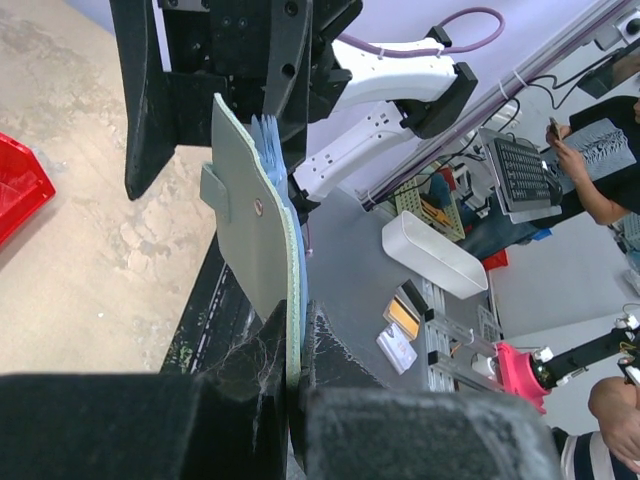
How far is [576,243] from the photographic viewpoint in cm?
279.1

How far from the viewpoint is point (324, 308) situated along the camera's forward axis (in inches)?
29.51

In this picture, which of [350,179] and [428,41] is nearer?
[428,41]

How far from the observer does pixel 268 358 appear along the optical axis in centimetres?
8.8

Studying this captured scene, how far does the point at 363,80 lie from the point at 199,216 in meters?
0.395

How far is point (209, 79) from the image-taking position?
0.250 meters

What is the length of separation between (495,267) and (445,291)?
243.9 cm

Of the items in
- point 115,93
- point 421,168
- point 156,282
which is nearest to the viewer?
point 156,282

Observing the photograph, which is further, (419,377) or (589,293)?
(589,293)

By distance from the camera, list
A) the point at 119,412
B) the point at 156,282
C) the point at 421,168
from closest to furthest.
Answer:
the point at 119,412 → the point at 156,282 → the point at 421,168

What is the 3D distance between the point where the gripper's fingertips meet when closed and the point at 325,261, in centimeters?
67.2

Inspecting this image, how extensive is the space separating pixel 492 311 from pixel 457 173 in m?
1.896

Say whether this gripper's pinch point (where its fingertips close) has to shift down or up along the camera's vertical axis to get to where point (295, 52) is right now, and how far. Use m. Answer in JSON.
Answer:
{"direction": "up", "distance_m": 0.133}

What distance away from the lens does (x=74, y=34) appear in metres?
0.695

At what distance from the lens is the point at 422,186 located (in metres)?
1.148

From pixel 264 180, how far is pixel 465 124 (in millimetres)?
803

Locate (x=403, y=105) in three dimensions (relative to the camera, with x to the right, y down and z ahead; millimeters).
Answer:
(112, -196, 552)

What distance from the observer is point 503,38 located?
2.437ft

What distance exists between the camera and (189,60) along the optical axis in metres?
0.255

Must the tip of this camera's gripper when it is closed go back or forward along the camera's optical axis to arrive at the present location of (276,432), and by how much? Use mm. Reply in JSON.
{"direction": "back", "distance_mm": 90}

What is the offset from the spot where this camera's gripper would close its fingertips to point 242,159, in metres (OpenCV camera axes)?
(-0.025, -0.059, 0.010)

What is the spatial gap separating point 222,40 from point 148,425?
0.253 m

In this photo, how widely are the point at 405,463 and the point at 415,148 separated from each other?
0.954 meters

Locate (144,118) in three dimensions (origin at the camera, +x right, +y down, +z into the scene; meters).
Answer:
(-0.102, -0.070, 0.218)

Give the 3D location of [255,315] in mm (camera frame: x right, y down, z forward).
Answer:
(-114, 118, 639)

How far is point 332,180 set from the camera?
0.630 meters
